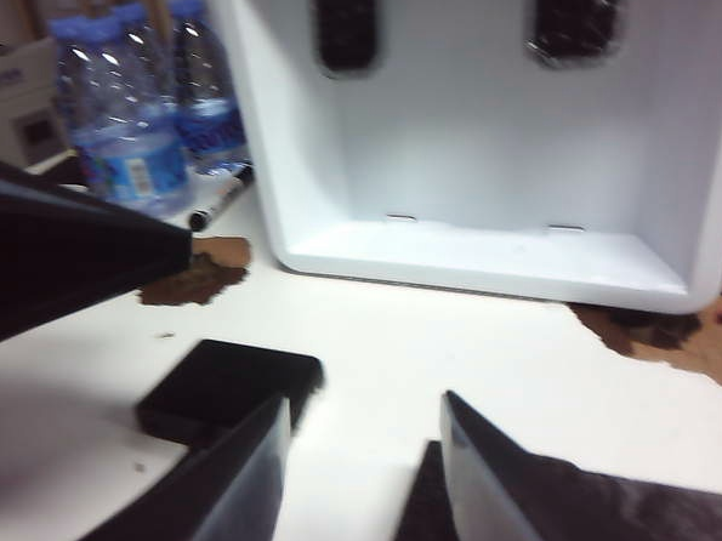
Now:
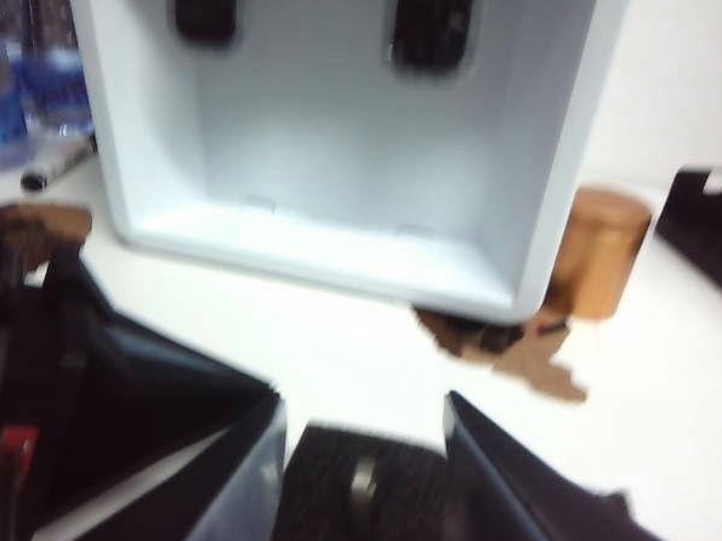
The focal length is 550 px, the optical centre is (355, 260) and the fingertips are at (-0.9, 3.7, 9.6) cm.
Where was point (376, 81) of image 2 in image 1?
[518, 77]
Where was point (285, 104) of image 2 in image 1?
[424, 115]
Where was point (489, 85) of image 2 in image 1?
[642, 63]
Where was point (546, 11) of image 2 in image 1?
out of view
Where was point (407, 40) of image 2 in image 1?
[549, 27]
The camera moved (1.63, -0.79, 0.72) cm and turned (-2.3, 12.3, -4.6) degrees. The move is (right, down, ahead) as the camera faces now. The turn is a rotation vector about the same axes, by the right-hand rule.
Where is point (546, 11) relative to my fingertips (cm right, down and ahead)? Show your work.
Match in image 1: out of view, so can't triangulate
Depth by eye ≈ 23.4 cm
Right of the camera = (x - centre x) × depth / focal length = (546 - 355) × 23.4 / 550 = 8.1 cm
Down from the camera = (y - centre y) × depth / focal length = (11 - 260) × 23.4 / 550 = -10.6 cm
From the fingertips = (right, down, depth) - fingertips = (8.1, -10.6, 23.4) - (-0.9, 3.7, 9.6) = (9.0, -14.3, 13.8) cm
Is that point where the fingertips would close? no
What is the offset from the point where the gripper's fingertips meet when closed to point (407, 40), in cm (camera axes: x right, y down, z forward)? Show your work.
Match in image 1: (549, 27)
Lens distortion: small
Without the rotation = (549, 27) rotated by (2.3, -12.3, 4.6) degrees = (444, 25)
Shift in x = 444 - 407 = 37 px
Pixels from centre = 444 - 355 = 89 px
Depth = (focal length × move right - pixels from centre × move ahead) / shift = (550 × 1.63 - 89 × 0.72) / 37 = (896.5 - 64.08) / 37 = 832.42 / 37 = 22.5 cm
Right of the camera = (x - centre x) × depth / focal length = (407 - 355) × 22.5 / 550 = 2.1 cm
Down from the camera = (y - centre y) × depth / focal length = (40 - 260) × 22.5 / 550 = -9.0 cm
From the fingertips = (right, down, depth) - fingertips = (2.1, -9.0, 22.5) - (-0.9, 3.7, 9.6) = (3.0, -12.7, 12.9) cm
Is that point where the fingertips would close? no
